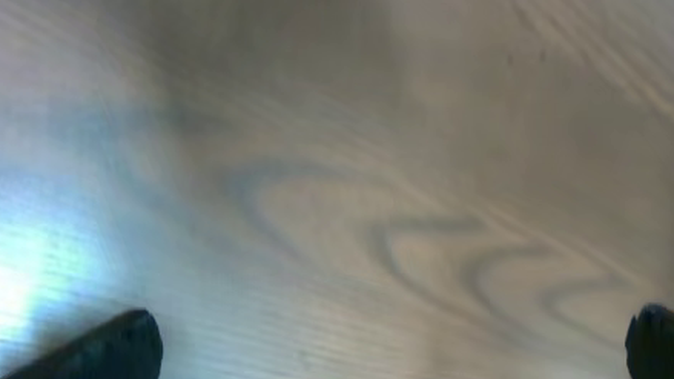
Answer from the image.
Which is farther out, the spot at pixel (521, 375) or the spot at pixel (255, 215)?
spot at pixel (521, 375)

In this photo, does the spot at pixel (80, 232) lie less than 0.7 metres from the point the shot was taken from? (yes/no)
Yes.

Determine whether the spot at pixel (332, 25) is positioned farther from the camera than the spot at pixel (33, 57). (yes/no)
Yes.

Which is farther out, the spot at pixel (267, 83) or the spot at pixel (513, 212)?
spot at pixel (513, 212)

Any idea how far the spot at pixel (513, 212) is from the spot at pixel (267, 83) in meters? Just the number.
0.238

